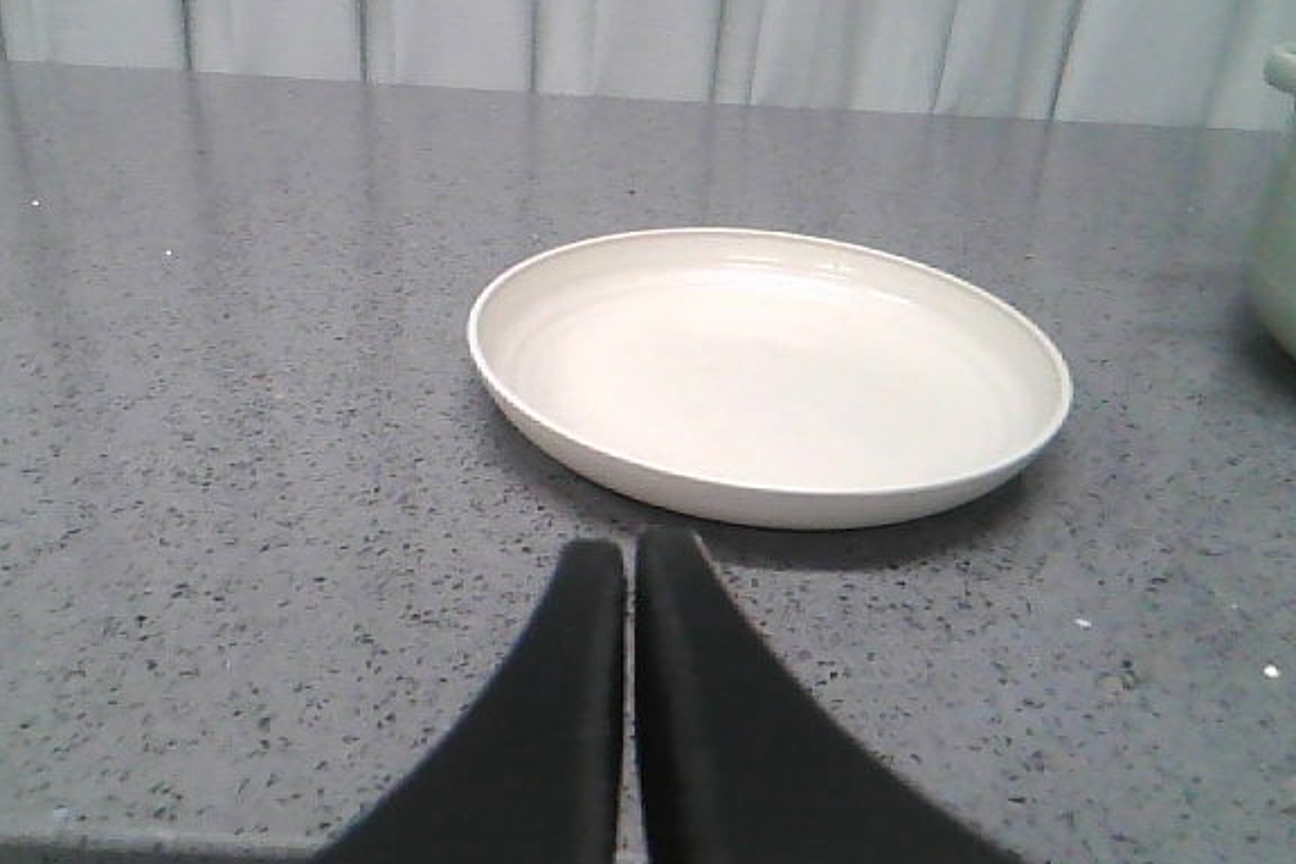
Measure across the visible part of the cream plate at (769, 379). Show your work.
Actual size ≈ 18.5 cm
Endpoints: (467, 336), (1064, 421)
Size in the image = √((1064 − 467)² + (421 − 336)²) = 603 px
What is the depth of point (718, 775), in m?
0.073
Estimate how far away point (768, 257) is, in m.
0.459
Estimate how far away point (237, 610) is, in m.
0.278
